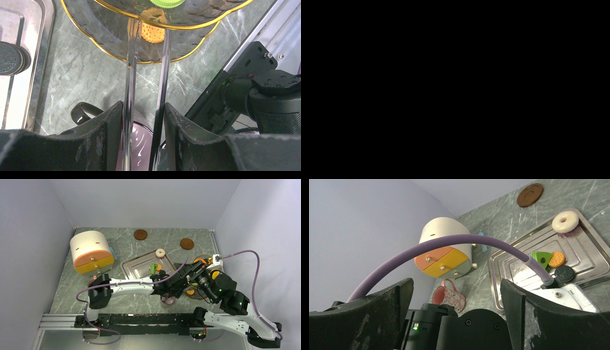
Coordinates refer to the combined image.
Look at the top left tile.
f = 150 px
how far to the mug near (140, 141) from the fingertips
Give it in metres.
About 0.055m straight-line.

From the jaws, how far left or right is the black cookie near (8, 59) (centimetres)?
It comes to 18.7cm left.

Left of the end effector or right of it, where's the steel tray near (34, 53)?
Left.

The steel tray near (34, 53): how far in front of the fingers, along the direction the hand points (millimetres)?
Approximately 96mm.

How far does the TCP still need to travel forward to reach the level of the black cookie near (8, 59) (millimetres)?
77mm ahead.

